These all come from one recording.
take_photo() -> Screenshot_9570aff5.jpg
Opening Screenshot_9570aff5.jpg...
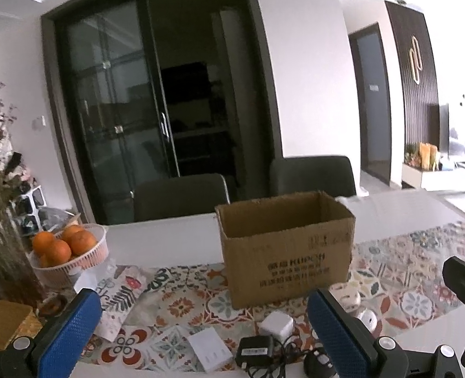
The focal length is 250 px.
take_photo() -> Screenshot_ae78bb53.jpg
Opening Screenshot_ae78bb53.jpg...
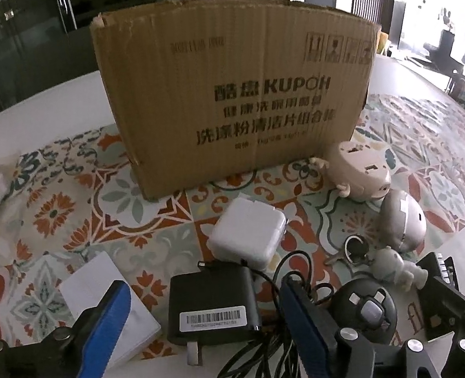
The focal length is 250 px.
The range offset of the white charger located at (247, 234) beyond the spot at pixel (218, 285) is 2.4 cm.
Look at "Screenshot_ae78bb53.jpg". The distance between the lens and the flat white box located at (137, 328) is 12.9 cm.
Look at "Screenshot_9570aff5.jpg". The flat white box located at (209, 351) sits 32.2 cm from the camera.
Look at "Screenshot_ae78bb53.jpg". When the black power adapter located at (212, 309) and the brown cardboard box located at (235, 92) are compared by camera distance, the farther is the brown cardboard box.
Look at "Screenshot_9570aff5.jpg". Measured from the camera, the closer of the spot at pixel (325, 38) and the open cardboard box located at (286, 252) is the open cardboard box located at (286, 252).
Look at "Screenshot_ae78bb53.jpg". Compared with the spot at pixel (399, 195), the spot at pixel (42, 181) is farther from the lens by 4.4 cm.
